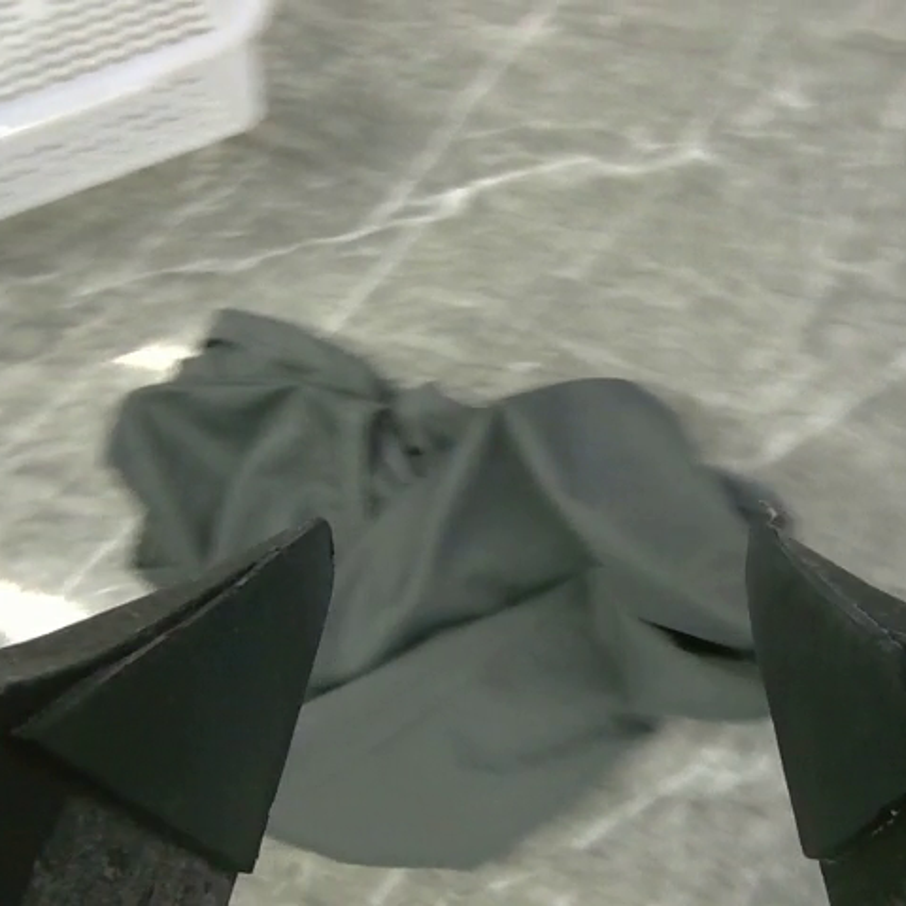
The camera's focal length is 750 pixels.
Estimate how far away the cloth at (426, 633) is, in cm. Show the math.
Physical span ≈ 20.8 cm
Endpoints: (385, 863), (468, 406)
Apparent span = √((468 - 385)² + (863 - 406)²) = 464 px
Distance = focal length × physical span / apparent span = 750 × 20.8 / 464 = 33.6 cm
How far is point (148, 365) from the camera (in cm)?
38.9
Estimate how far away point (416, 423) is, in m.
0.36
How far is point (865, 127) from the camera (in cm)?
42.9
